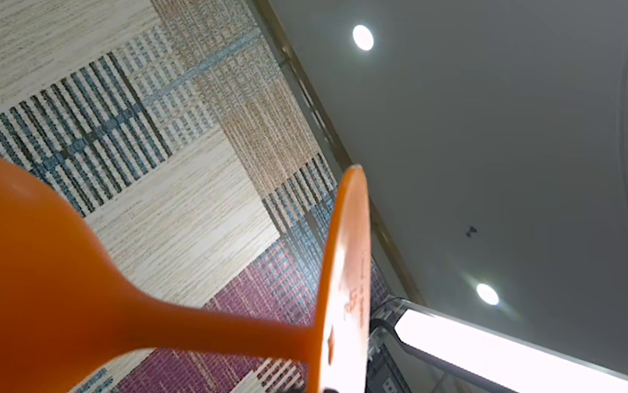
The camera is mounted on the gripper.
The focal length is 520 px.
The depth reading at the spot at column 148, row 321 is 11.2 cm.
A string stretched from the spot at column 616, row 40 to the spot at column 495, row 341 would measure 118.5 cm.
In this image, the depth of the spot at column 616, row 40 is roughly 154.9 cm.
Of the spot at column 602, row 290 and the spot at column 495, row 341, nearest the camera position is the spot at column 495, row 341.
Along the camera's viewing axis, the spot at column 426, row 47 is 210.4 cm out.
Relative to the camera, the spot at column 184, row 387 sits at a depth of 80.4 cm.
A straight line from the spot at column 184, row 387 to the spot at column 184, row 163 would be 30.3 cm long.
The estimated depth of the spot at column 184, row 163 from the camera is 76.6 cm.
